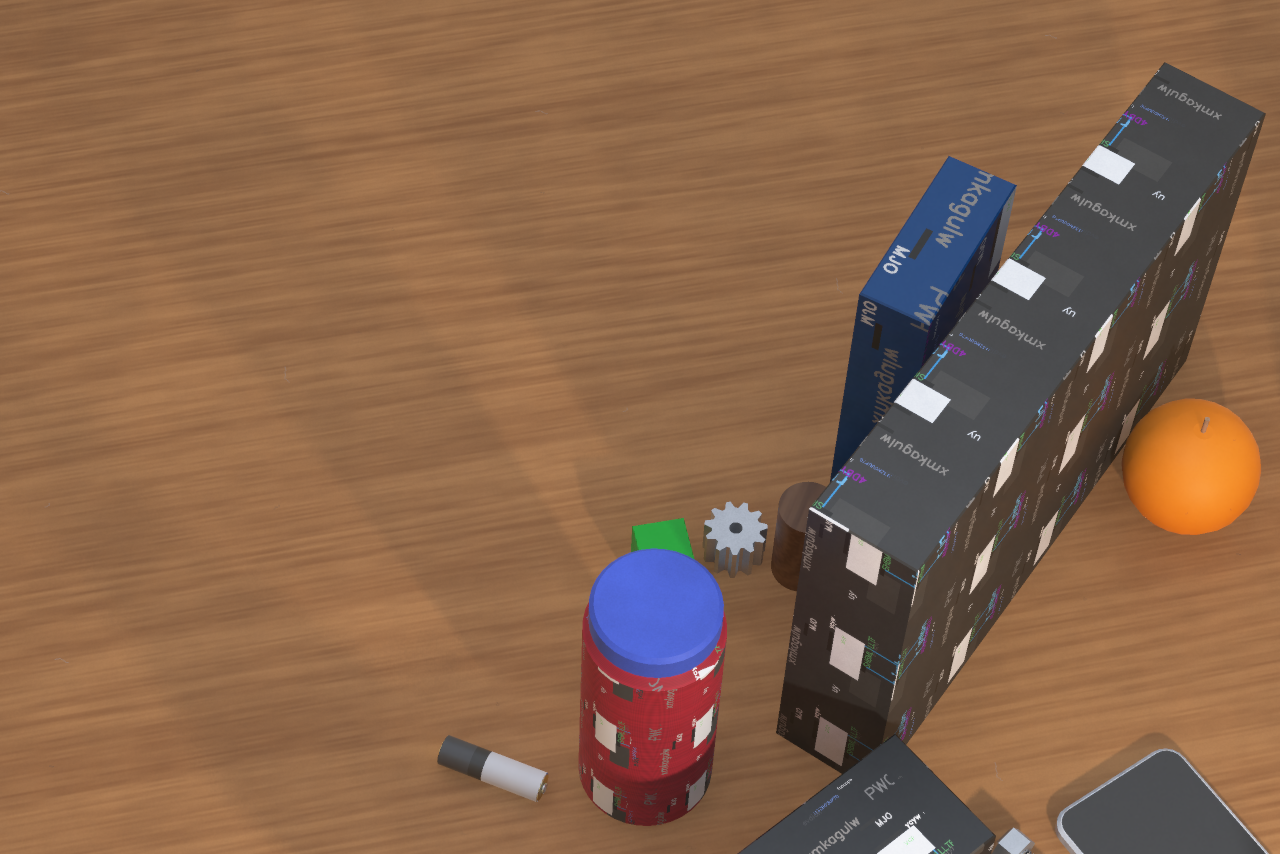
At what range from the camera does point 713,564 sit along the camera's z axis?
138.1cm

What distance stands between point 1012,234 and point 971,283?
0.220 metres

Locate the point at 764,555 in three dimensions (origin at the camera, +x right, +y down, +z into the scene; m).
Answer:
(0.061, 0.062, 1.385)

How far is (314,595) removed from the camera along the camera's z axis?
1364mm

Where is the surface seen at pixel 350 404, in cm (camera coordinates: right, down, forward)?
(-14.5, -1.1, 142.8)

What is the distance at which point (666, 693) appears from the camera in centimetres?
119.4

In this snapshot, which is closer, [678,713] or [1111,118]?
[678,713]

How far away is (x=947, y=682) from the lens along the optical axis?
4.388ft

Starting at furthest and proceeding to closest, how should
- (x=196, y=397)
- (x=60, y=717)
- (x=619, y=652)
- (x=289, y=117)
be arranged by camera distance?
(x=289, y=117) → (x=196, y=397) → (x=60, y=717) → (x=619, y=652)

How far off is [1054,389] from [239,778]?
0.413 metres

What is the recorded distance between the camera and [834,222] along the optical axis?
4.934 feet

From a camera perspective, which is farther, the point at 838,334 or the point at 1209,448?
the point at 838,334

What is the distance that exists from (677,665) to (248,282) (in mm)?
401

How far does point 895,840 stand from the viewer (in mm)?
1213

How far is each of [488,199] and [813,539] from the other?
1.286 feet

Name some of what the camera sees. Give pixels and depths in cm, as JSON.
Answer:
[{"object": "gear", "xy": [734, 539], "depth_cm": 136.5}, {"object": "jar", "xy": [650, 686], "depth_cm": 119.1}]

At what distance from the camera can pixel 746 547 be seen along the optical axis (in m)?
1.362

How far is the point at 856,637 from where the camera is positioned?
1.221 metres
